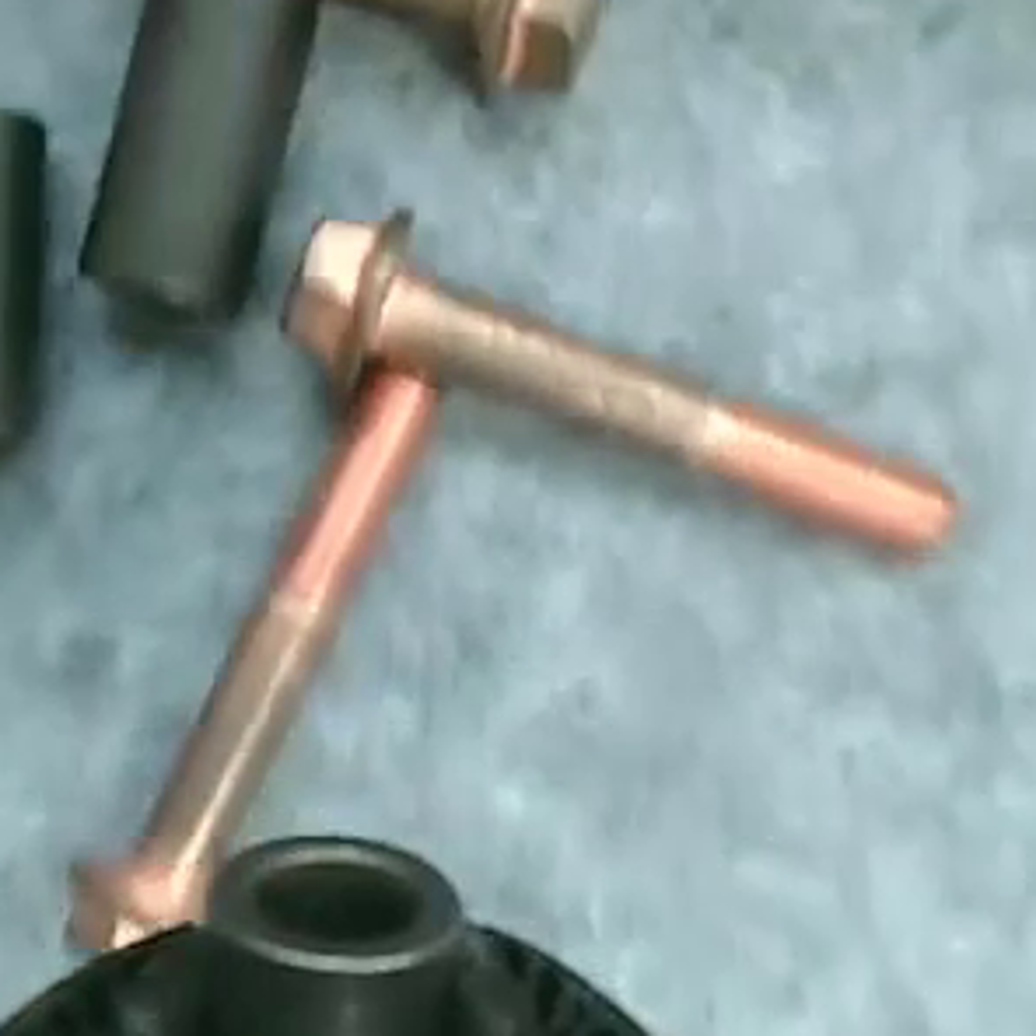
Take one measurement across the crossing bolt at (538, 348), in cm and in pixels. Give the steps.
True size ≈ 6.1 cm
Opposite edges: (298, 276), (855, 444)
Apparent size = √((855 − 298)² + (444 − 276)²) = 582 px
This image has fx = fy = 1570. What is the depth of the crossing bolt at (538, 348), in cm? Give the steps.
Distance from the camera = focal length × true size / apparent size = 1570 × 6.1 / 582 = 16.5 cm
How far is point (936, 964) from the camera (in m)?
0.182
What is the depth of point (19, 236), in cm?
16.5
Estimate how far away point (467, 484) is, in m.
0.176
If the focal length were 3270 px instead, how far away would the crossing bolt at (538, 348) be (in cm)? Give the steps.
Distance from the camera = focal length × true size / apparent size = 3270 × 6.1 / 582 = 34.3 cm
